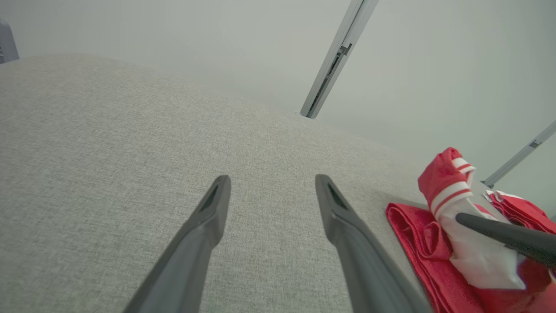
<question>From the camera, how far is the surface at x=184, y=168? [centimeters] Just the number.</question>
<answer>20.4</answer>
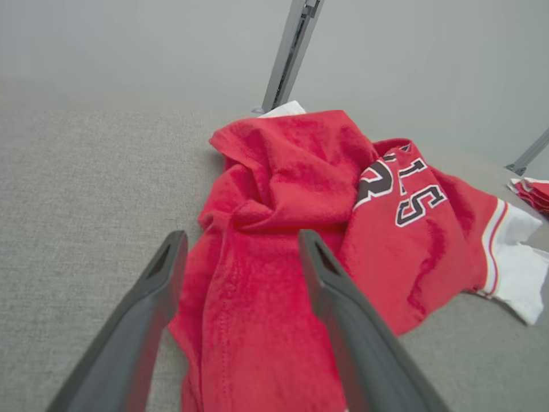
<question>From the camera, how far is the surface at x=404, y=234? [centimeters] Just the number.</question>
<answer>24.4</answer>
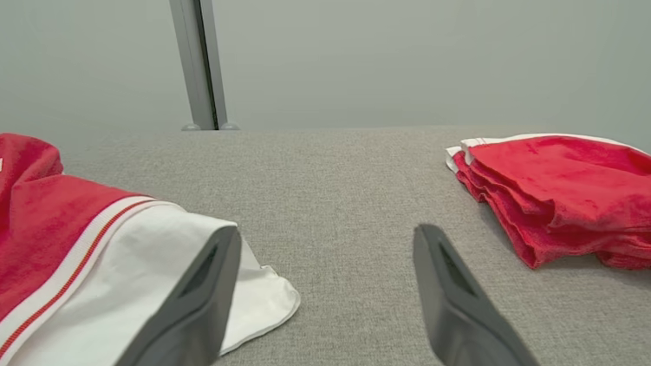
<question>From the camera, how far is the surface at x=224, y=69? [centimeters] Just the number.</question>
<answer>76.7</answer>
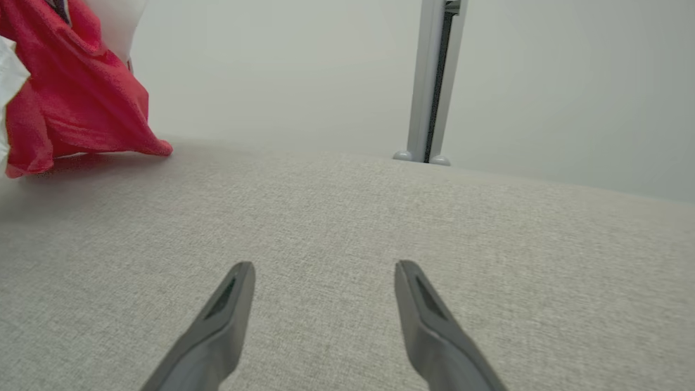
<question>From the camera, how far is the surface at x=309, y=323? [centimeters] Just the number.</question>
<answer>16.8</answer>
